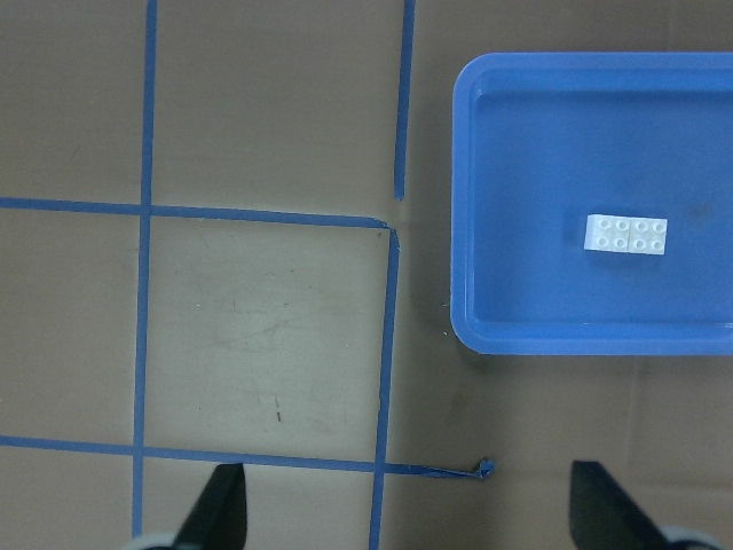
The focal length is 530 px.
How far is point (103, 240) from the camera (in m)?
0.515
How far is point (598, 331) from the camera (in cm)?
49.4
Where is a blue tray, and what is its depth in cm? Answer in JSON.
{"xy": [566, 136], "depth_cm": 49.1}
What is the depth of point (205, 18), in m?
0.495
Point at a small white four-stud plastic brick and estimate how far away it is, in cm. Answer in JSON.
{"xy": [609, 234], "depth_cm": 47.9}
